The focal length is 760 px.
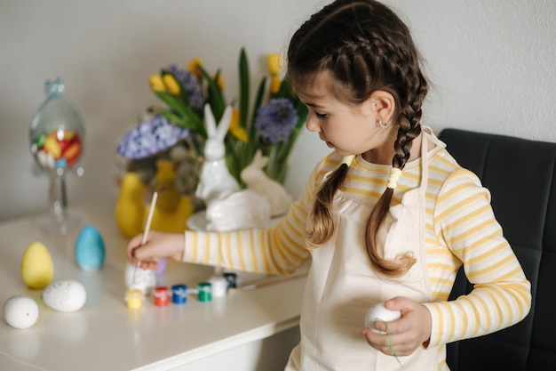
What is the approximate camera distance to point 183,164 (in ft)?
5.29

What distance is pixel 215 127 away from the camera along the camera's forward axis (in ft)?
4.81

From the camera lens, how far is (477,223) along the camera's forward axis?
1.01m

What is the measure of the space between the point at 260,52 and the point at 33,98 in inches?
42.8

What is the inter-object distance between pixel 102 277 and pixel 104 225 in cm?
33

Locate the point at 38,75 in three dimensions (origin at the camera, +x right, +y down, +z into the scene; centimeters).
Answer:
(-77, -36, 247)

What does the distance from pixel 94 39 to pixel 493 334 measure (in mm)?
1489

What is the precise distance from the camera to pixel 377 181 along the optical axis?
1111mm

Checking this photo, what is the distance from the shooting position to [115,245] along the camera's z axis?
1655mm

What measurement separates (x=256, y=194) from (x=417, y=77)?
1.68ft

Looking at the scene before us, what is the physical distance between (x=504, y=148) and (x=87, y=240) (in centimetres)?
81

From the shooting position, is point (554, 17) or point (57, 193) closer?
point (554, 17)

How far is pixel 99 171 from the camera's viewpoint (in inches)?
92.1

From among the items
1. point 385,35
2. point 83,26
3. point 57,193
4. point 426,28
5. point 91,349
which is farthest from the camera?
point 83,26

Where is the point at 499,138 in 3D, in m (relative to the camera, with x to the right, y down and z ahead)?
(0.37, -0.08, 1.26)

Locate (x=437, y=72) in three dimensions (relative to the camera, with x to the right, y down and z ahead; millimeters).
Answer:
(288, -204, 1379)

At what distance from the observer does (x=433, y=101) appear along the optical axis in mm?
1385

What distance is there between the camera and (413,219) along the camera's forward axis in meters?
1.05

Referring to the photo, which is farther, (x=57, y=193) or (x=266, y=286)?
(x=57, y=193)

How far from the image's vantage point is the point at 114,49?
2.15 meters

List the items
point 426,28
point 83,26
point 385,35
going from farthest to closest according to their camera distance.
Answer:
1. point 83,26
2. point 426,28
3. point 385,35

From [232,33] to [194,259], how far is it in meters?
0.66

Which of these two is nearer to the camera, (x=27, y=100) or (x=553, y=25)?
(x=553, y=25)
